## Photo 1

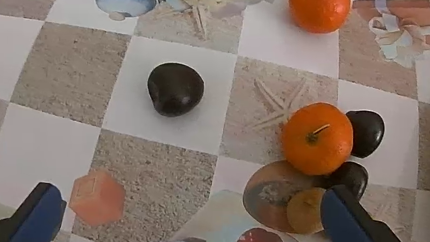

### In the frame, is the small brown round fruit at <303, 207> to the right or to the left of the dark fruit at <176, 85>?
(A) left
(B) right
B

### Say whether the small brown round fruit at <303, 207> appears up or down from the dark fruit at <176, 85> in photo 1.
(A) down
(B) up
A

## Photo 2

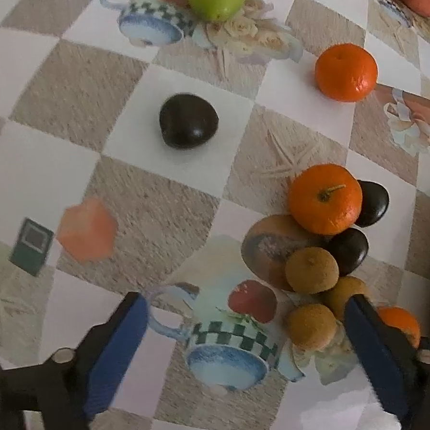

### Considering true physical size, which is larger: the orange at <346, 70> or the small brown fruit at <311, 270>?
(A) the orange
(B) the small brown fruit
A

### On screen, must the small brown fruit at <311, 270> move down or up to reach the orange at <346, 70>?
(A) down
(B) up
B

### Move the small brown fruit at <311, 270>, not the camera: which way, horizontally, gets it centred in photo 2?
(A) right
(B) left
B

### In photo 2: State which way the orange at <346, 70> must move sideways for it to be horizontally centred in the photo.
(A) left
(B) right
A

